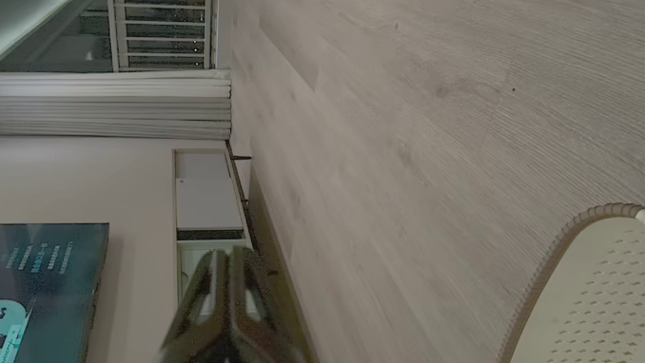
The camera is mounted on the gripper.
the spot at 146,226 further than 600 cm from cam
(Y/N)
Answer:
N.
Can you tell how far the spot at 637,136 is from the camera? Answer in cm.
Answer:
Approximately 58.6 cm.
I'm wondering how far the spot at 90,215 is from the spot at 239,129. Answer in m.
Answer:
Approximately 1.359 m.
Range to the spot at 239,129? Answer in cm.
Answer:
Approximately 372.6 cm.
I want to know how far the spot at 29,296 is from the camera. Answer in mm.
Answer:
Approximately 2025 mm.
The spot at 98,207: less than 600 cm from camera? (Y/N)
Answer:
Y.
